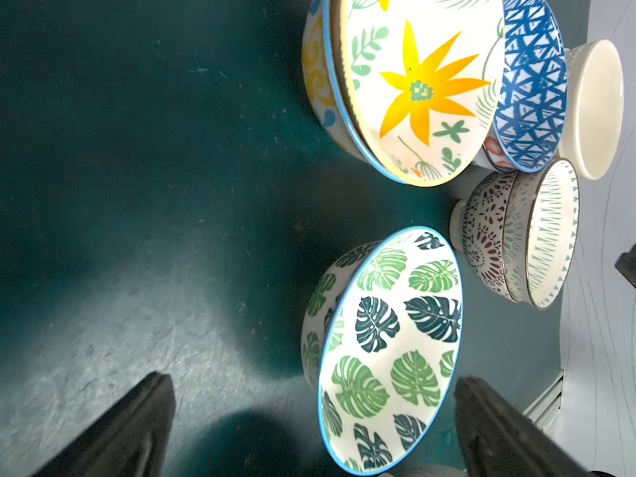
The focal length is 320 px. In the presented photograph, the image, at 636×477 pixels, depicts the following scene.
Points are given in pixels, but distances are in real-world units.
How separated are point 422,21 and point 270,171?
11.8 centimetres

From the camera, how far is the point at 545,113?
0.803 ft

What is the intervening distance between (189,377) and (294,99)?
0.464 ft

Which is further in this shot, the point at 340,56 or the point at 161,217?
the point at 161,217

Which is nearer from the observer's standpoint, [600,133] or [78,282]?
[78,282]

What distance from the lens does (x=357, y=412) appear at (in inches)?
7.55

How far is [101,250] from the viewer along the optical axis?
0.403 ft

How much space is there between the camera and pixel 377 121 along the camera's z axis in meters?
0.18

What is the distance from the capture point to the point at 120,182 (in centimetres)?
12.3

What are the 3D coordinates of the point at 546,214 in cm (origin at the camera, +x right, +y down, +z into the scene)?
(20.7, -2.1, 28.7)

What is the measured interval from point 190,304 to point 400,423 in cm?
13.8

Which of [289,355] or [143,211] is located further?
[289,355]

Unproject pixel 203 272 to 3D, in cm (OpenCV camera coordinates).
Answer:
(-5.4, 1.5, 15.0)

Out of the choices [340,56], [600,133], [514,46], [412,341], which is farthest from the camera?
[600,133]

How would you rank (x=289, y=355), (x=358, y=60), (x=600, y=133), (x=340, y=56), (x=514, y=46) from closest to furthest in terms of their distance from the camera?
1. (x=340, y=56)
2. (x=358, y=60)
3. (x=289, y=355)
4. (x=514, y=46)
5. (x=600, y=133)

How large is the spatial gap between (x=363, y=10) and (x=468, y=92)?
7.3 centimetres

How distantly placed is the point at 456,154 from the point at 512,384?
40.6 centimetres

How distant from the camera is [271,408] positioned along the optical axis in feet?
0.61

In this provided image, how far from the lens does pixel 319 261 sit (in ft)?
0.65

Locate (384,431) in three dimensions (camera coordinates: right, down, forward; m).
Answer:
(0.038, 0.102, 0.187)

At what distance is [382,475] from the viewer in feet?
0.88

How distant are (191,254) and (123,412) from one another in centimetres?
7.4

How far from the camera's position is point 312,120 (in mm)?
178
